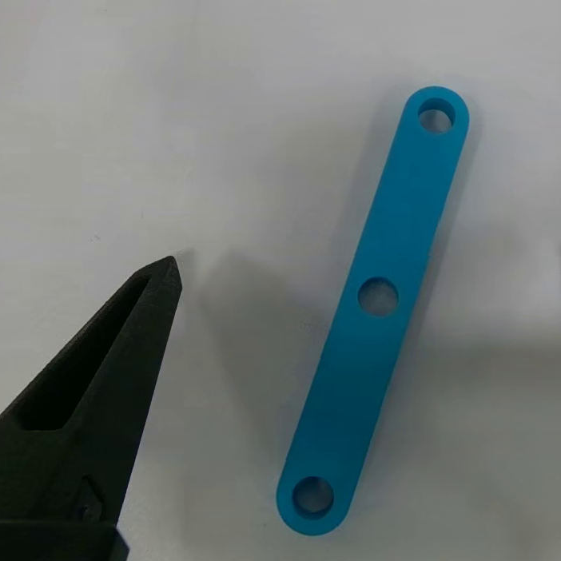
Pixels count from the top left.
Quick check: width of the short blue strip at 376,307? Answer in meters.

0.018 meters

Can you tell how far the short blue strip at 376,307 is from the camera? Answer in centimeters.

13.6 centimeters

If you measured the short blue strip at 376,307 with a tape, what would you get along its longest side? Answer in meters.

0.119 meters

